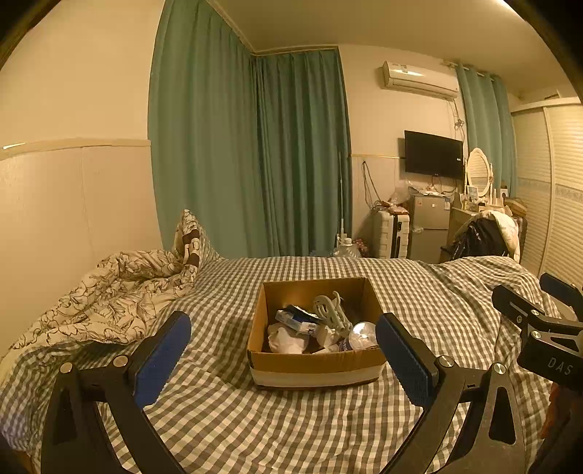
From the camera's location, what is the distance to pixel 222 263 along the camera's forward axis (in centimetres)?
84.9

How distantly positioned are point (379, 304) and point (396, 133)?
218.8 centimetres

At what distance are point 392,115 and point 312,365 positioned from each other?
7.871 ft

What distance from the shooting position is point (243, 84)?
5.414 feet

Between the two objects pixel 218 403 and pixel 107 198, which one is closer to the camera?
pixel 218 403

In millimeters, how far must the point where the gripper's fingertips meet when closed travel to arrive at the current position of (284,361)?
195

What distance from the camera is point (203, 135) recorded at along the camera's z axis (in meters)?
1.123

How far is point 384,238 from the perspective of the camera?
5.852 feet

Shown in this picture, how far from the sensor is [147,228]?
0.731 meters

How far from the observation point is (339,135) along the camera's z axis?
6.648ft

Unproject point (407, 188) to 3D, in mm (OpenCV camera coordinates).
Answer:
(1234, -601, 1910)

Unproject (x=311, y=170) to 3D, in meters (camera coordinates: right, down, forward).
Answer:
(0.296, -0.804, 2.183)

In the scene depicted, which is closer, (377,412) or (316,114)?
(377,412)

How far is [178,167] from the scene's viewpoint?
96.3 centimetres

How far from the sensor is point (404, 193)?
76.08 inches

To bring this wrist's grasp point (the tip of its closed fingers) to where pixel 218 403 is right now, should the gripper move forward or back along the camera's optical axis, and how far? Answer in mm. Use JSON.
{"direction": "forward", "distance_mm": 116}

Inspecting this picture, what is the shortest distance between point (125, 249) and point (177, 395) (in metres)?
0.572

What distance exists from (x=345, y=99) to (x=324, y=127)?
389 mm

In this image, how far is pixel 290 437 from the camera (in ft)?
0.774

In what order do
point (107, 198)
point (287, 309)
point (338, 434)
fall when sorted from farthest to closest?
point (107, 198) > point (287, 309) > point (338, 434)

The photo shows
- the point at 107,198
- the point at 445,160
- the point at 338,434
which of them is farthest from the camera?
the point at 445,160

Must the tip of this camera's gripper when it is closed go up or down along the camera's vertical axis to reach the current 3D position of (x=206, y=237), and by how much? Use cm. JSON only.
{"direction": "up", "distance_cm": 7.6}

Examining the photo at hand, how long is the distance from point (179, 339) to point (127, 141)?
814 millimetres

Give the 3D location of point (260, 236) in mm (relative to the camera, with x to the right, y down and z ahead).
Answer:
(-225, -129, 2252)

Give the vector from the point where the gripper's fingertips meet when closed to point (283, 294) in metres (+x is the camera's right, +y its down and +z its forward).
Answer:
(0.002, 0.056, 0.323)

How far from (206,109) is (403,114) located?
6.202ft
